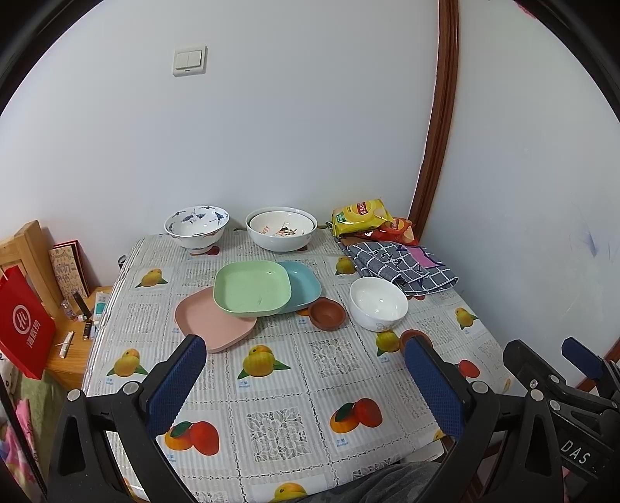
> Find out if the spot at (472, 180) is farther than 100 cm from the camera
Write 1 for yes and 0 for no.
0
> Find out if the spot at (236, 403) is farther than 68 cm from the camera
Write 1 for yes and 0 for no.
0
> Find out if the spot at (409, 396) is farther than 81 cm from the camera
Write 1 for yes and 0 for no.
0
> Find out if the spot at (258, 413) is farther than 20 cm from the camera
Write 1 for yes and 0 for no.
1
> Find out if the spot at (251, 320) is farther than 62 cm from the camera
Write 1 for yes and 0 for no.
0
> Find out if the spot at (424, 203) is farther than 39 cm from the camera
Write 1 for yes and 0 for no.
1
